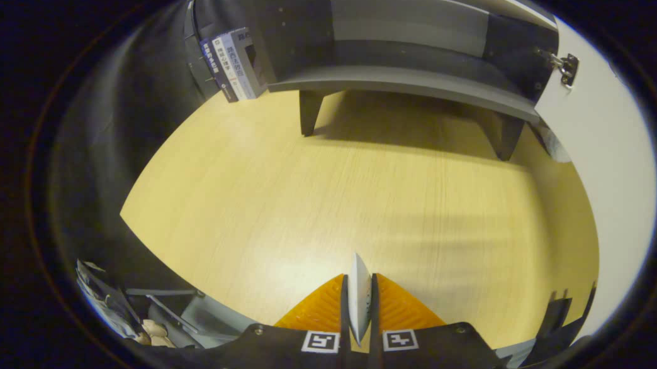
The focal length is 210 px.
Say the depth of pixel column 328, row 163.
11.3 inches

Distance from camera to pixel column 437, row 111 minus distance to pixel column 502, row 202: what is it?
4.9 inches

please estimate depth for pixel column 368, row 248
8.0 inches

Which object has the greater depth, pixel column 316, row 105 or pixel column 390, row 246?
pixel column 316, row 105

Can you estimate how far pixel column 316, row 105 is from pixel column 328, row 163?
4.2 inches

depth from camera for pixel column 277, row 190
10.8 inches

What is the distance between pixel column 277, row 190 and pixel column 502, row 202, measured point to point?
12.0 inches

